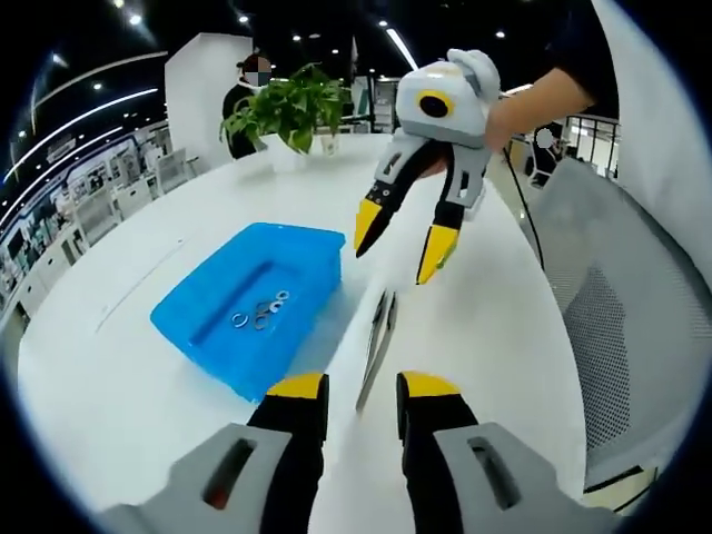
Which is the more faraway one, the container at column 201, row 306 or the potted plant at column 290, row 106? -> The potted plant
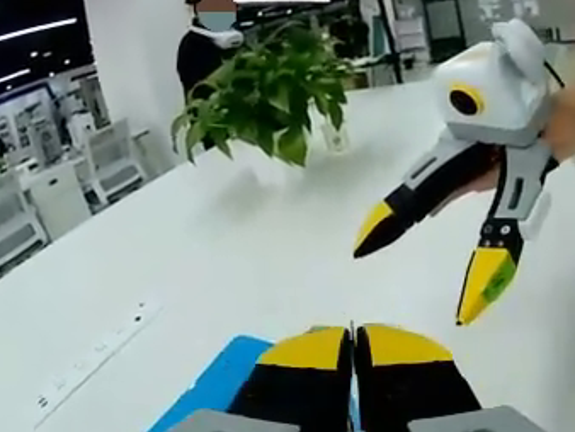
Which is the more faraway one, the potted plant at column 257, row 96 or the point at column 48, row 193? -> The point at column 48, row 193
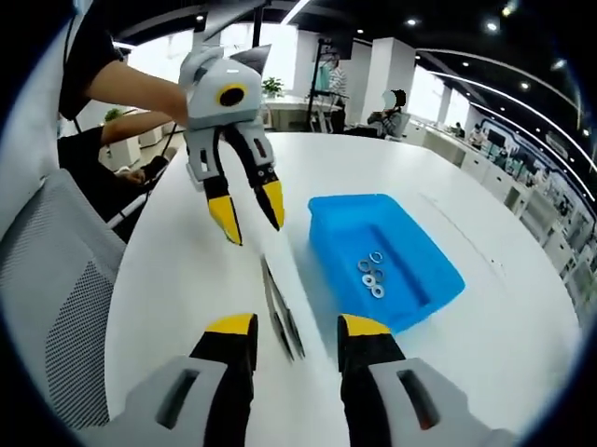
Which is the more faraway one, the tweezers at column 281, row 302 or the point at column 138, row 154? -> The point at column 138, row 154
